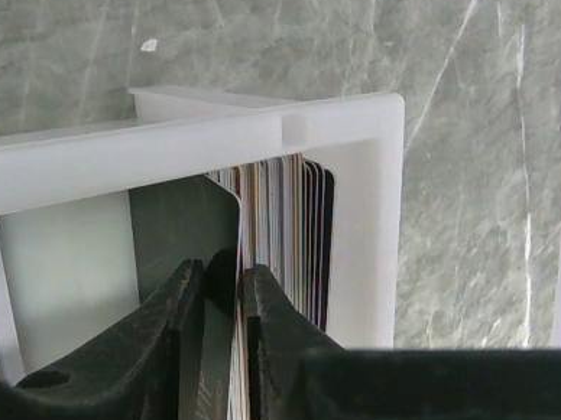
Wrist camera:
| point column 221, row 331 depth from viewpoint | 140 millimetres. |
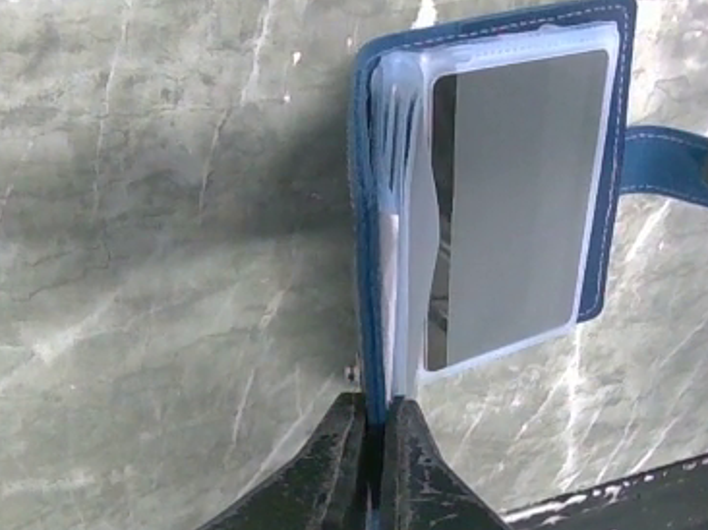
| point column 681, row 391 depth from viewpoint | 305 millimetres. |
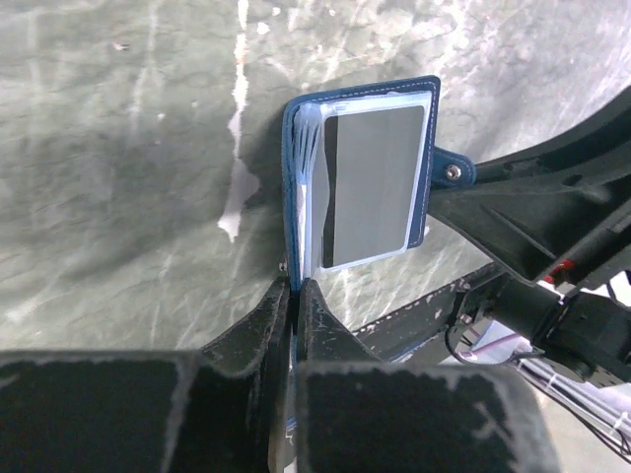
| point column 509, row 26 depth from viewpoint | 257 millimetres. |
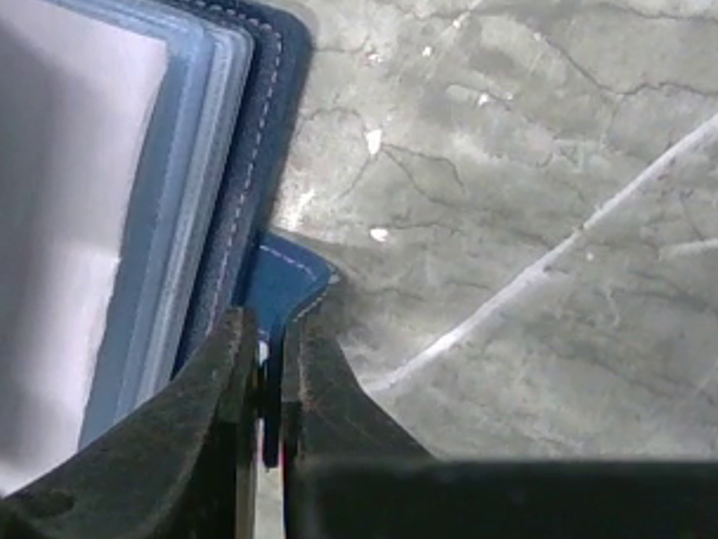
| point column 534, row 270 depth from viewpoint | 169 millimetres. |
